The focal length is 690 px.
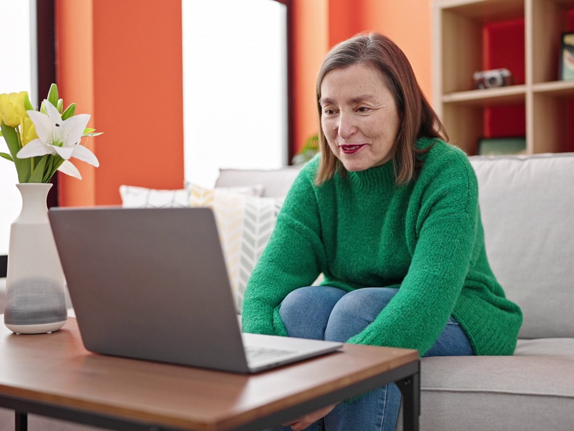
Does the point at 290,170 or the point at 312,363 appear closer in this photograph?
the point at 312,363

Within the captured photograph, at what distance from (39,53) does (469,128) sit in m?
1.90

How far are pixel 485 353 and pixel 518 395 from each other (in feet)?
0.69

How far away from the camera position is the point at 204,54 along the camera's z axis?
3292 mm

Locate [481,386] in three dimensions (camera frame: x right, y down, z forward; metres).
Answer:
(0.32, 0.29, 1.16)

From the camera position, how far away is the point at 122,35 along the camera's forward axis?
103 inches

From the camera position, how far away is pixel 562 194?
1.65m

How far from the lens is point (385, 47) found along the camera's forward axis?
1.37 m

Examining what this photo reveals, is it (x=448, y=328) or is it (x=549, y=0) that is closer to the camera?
(x=448, y=328)

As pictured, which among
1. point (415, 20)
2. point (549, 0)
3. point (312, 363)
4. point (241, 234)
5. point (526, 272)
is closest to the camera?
point (312, 363)

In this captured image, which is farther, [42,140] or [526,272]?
[526,272]

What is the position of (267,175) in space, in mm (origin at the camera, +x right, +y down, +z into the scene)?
(-65, -135, 2326)

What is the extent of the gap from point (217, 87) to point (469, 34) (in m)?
1.21

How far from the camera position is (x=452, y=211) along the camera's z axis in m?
1.22

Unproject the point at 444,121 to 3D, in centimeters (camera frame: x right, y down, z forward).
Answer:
(70, -42, 309)

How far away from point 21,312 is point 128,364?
34 centimetres

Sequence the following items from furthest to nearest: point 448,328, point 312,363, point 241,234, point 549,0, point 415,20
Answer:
point 415,20 > point 549,0 > point 241,234 > point 448,328 > point 312,363

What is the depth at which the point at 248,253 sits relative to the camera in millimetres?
1995

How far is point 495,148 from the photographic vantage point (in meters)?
3.15

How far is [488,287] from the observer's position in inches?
55.9

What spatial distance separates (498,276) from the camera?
66.2 inches

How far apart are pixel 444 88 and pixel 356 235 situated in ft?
6.12

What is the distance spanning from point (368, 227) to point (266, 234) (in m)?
0.62
